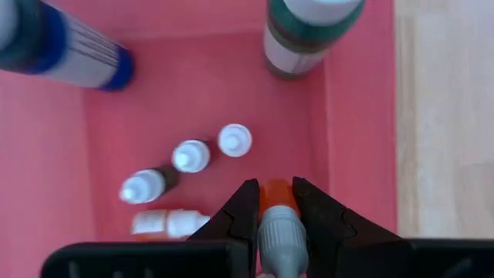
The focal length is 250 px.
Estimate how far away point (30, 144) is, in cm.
18.3
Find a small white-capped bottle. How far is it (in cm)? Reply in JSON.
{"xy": [158, 225], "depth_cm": 16.5}
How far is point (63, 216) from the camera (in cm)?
18.4
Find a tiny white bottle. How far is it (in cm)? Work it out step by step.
Location: (235, 136)
Opposite edges: (218, 140), (252, 140)
Apparent size = 252 - 218 = 34 px
Actual size ≈ 1.9 cm
Distance from the camera = focal length · actual size / apparent size = 250 · 1.9 / 34 = 14.0 cm
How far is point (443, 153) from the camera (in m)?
0.171
